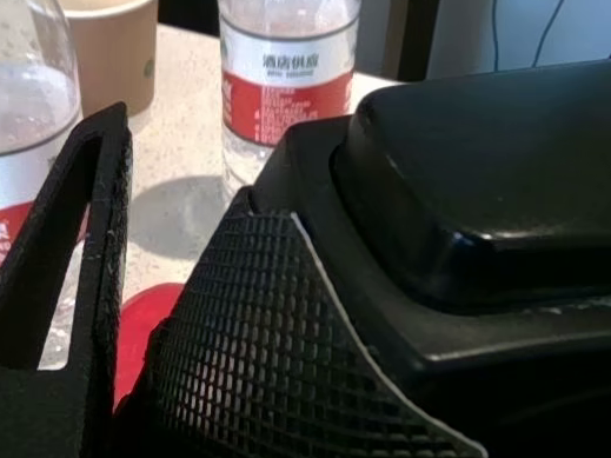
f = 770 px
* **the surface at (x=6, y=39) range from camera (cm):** 24.3
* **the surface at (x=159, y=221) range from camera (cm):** 41.4
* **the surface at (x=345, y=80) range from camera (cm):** 36.1
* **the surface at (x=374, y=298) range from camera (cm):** 7.6
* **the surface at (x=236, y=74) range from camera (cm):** 35.0
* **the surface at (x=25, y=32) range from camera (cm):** 24.8
